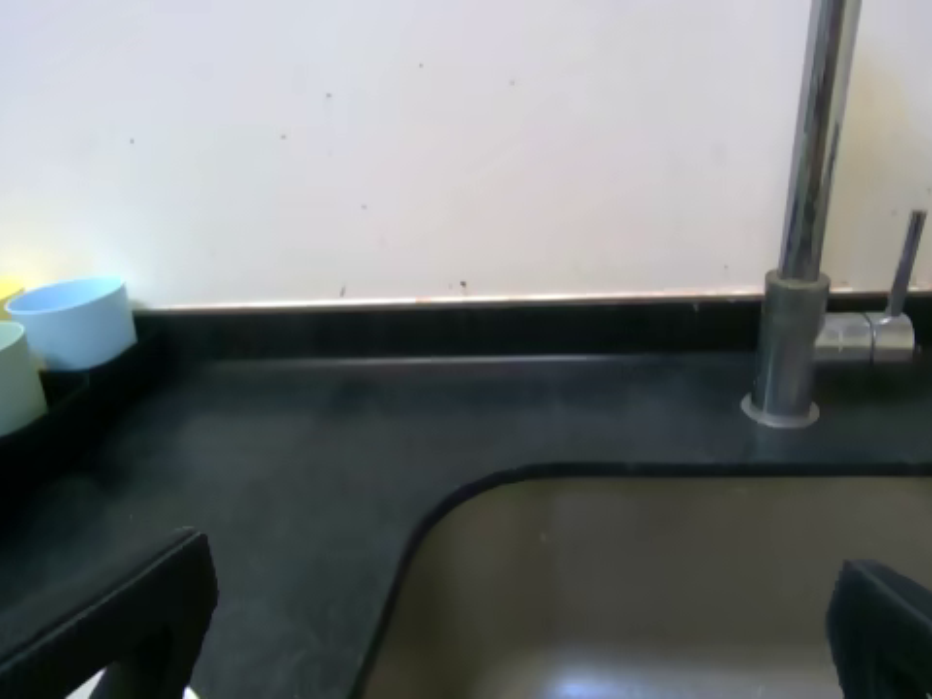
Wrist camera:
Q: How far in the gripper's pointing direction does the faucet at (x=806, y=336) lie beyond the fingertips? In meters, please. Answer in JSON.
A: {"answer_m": 0.285}
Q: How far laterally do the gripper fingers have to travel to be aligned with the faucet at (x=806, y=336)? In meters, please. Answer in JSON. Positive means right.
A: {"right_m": 0.171}
